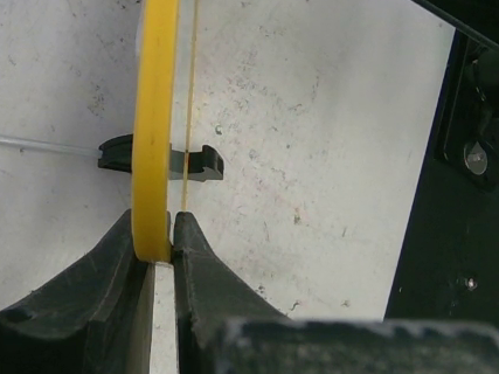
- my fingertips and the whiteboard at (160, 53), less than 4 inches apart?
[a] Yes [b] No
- [a]
